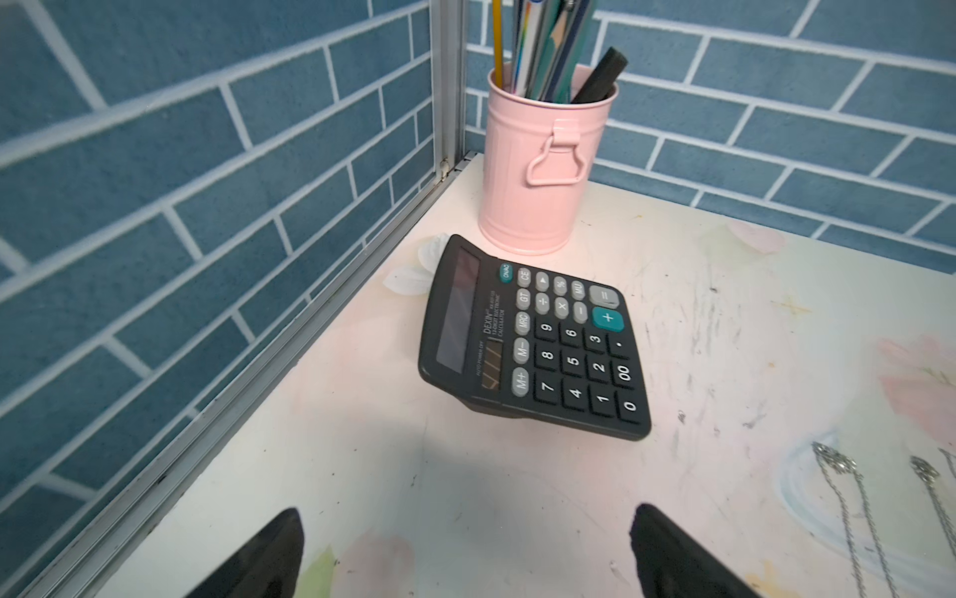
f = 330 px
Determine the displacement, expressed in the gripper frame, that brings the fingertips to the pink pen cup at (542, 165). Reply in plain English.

5.6 centimeters to the right, 7.2 centimeters up and 20.4 centimeters forward to reach the pink pen cup at (542, 165).

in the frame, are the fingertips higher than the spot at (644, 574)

Yes.

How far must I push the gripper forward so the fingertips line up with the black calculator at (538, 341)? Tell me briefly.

12.3 centimeters forward.

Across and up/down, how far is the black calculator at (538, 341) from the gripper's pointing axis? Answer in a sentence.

The in-plane displacement from the gripper axis to the black calculator at (538, 341) amounts to 4.6 centimeters to the right and 2.1 centimeters down.

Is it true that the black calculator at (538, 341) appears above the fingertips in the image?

Yes.

